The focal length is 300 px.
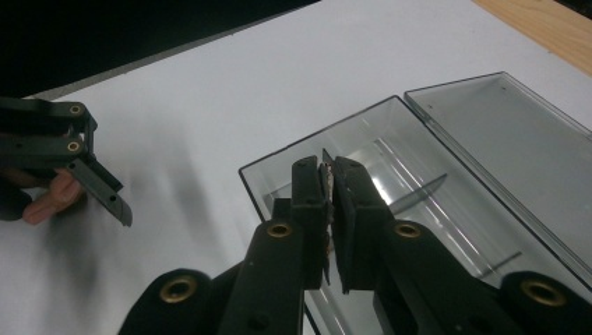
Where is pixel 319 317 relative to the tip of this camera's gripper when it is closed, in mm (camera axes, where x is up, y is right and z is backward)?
(-83, 6, -71)

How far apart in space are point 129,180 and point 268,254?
0.23 m

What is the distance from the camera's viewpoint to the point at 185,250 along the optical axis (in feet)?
0.71

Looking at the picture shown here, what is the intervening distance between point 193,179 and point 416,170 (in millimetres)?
174

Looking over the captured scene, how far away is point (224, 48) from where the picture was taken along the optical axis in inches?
13.10

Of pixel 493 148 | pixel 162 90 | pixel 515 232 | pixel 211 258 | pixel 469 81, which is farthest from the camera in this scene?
pixel 162 90

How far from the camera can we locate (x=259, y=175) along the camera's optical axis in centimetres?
20.4

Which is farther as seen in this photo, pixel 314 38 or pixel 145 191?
pixel 314 38

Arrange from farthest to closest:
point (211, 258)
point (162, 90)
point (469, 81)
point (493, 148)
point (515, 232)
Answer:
1. point (162, 90)
2. point (469, 81)
3. point (493, 148)
4. point (211, 258)
5. point (515, 232)

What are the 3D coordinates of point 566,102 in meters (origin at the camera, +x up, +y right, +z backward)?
(0.054, 0.223, -0.247)

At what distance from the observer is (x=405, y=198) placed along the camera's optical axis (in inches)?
7.62

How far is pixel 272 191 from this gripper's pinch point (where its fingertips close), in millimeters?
119

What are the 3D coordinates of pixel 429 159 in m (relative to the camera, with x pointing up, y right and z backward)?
(0.006, 0.094, -0.211)

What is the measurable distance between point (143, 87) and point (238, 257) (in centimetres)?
21.4

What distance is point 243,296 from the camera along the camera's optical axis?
0.178 ft

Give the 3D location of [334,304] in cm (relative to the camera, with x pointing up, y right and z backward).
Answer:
(-8.5, 2.4, -18.7)

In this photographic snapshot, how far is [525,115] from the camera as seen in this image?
244 millimetres

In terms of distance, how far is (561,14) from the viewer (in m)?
0.30

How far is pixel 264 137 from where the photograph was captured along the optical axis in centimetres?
26.1

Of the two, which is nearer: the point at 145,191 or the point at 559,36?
the point at 145,191

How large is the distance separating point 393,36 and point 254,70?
147 millimetres

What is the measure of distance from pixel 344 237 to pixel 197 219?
0.17m

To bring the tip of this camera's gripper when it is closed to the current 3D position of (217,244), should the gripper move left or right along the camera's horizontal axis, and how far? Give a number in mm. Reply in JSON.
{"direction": "left", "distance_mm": 64}

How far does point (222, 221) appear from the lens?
224 millimetres

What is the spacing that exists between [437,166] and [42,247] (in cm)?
29.6

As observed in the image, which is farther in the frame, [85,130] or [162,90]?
[162,90]

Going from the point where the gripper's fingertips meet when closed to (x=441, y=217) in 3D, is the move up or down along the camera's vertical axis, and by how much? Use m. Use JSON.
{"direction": "down", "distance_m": 0.025}
